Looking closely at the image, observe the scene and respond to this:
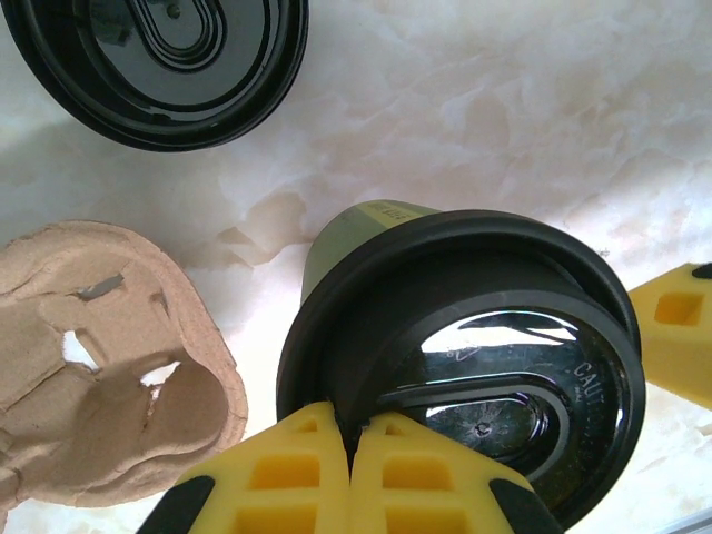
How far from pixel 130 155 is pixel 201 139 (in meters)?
0.051

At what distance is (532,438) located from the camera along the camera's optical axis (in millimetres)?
98

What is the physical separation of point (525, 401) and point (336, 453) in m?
0.046

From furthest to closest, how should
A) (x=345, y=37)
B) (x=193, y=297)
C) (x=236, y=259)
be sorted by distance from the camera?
1. (x=236, y=259)
2. (x=345, y=37)
3. (x=193, y=297)

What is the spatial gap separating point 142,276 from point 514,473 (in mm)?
166

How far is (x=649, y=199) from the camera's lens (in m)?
0.216

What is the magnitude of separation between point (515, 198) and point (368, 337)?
15.1cm

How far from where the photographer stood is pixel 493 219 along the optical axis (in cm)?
8.9

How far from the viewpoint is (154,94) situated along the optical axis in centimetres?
15.3

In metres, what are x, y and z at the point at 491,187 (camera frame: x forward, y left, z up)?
(0.201, -0.066, 0.038)

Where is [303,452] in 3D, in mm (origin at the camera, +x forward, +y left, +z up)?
(72, 8, -30)

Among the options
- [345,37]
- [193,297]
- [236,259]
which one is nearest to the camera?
[193,297]

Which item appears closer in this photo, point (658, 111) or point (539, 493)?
point (539, 493)

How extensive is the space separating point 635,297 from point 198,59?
0.530ft

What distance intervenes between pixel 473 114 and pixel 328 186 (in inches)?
2.77

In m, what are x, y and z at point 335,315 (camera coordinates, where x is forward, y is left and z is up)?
(0.090, 0.003, -0.009)

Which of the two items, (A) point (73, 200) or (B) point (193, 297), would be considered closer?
(B) point (193, 297)

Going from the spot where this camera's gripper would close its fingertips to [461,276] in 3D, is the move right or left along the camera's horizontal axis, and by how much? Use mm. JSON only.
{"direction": "right", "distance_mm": 20}

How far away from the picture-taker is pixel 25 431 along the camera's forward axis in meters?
0.175

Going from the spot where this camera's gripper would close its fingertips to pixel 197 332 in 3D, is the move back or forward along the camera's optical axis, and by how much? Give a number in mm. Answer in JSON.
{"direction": "forward", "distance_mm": 54}

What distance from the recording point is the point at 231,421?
162 mm

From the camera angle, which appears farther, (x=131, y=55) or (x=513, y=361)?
(x=131, y=55)

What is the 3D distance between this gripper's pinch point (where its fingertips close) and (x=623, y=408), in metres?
0.059

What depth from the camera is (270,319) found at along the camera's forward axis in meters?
0.204

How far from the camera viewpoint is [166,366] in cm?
19.8

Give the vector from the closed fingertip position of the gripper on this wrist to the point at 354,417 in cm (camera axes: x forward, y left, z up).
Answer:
(-1.2, 0.0, 0.7)

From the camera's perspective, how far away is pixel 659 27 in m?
0.190
